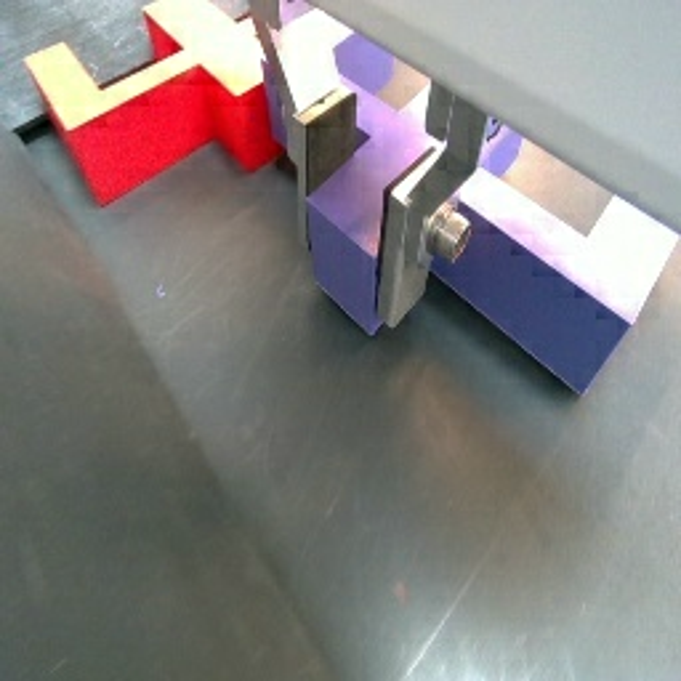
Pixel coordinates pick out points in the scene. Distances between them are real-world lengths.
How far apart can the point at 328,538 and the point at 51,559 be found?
0.07 meters

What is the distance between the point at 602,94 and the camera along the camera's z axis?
56 mm

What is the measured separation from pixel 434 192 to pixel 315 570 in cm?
8.6

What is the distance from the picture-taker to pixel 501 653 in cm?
10.5

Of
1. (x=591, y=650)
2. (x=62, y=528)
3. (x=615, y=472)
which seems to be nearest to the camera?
(x=62, y=528)

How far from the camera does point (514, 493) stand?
124 mm

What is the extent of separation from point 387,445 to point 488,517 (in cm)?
3.3

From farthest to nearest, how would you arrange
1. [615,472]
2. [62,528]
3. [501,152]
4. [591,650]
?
[501,152]
[615,472]
[591,650]
[62,528]

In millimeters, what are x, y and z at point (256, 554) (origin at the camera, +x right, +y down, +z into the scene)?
(-20, 41, 108)

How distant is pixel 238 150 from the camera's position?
0.664 ft

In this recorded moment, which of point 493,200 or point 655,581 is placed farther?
point 493,200

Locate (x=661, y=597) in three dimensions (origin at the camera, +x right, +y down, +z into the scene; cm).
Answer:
(8.7, 5.1, 11.0)

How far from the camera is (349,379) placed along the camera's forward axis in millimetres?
145

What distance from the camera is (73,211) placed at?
19.3cm

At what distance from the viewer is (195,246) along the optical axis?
0.18 m

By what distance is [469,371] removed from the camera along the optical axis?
145 millimetres

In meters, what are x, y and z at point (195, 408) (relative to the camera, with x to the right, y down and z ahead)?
(-0.047, 0.017, 0.142)

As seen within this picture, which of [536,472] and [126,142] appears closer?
[536,472]

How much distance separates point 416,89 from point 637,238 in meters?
0.14

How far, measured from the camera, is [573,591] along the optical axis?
0.11m

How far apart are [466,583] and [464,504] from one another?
1.7 centimetres

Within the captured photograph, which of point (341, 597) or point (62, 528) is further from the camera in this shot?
point (341, 597)

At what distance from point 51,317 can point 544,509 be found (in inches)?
6.03
